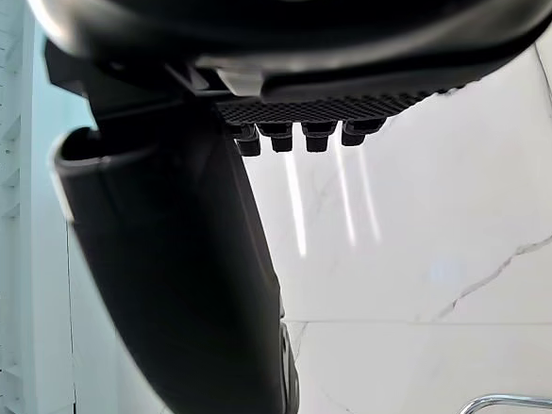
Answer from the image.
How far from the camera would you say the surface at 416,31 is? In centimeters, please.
4.2

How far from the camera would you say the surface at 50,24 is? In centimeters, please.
4.4

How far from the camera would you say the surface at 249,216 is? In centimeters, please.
6.7

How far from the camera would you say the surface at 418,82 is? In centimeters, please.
5.4

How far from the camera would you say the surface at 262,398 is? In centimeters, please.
7.5

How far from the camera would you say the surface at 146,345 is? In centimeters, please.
6.0

